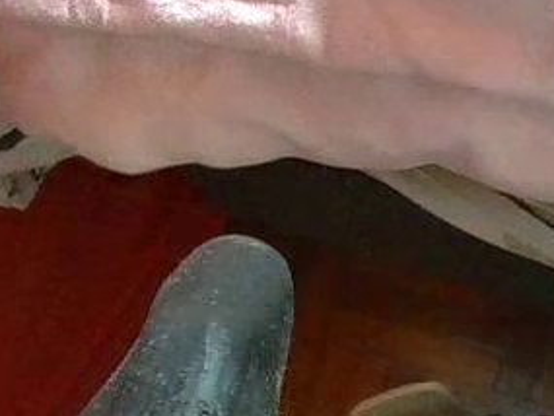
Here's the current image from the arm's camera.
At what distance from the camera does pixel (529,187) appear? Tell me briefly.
Estimated at 0.198 metres.
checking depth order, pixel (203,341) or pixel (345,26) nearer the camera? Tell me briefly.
That's pixel (203,341).
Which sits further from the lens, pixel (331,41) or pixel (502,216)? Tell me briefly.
I think pixel (502,216).
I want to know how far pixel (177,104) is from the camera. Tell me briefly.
Around 0.200 metres.
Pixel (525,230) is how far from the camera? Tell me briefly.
The camera is 0.294 metres from pixel (525,230).
